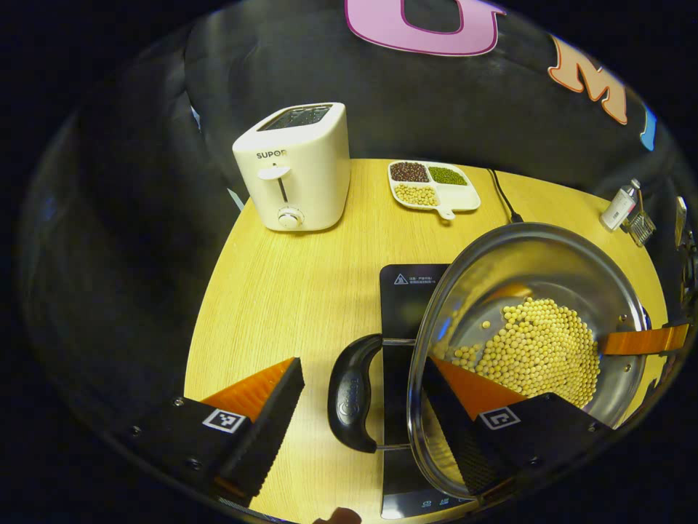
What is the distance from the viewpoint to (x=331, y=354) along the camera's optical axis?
213mm

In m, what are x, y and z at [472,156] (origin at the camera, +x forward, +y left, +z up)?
(0.377, -0.245, 0.244)

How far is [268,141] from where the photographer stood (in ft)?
0.653

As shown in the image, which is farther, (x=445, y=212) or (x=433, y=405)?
(x=445, y=212)

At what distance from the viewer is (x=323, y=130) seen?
203mm

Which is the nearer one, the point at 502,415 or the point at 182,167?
the point at 502,415

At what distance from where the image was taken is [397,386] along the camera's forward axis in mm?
162

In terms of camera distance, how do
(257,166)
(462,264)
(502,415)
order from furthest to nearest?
(257,166)
(462,264)
(502,415)

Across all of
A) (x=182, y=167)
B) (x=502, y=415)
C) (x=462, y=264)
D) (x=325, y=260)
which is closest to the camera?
(x=502, y=415)

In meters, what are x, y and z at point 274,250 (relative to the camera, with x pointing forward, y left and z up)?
(0.297, 0.099, 0.017)

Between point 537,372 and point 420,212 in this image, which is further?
point 420,212

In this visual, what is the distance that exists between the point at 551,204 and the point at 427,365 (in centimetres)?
51.2

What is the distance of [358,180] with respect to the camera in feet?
1.273

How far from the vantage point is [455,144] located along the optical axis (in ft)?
1.181

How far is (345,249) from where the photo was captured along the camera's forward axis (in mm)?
293

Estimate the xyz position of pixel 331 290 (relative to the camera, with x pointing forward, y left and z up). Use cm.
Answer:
(25.9, 2.0, -3.6)

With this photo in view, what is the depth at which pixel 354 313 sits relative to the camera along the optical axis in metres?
0.240

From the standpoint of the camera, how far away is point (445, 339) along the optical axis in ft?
0.530

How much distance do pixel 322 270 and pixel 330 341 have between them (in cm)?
9.7

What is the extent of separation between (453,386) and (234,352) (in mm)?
221

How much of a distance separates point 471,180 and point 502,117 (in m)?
0.165

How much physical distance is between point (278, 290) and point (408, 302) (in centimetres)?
14.8

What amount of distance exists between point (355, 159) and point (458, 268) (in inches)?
15.66
